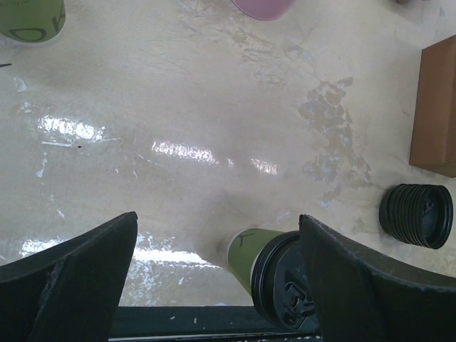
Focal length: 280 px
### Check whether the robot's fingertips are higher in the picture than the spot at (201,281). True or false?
True.

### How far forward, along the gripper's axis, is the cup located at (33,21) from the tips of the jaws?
16.7 cm.

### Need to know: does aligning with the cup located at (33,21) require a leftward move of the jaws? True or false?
True.

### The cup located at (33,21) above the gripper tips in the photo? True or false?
True.

